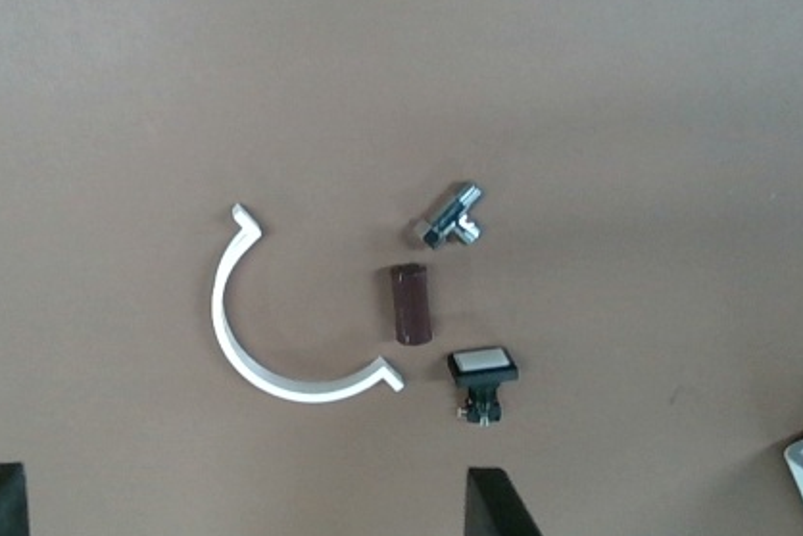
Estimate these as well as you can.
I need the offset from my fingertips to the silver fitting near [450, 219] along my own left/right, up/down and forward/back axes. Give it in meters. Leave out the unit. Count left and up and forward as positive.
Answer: -0.133, 0.031, 0.421
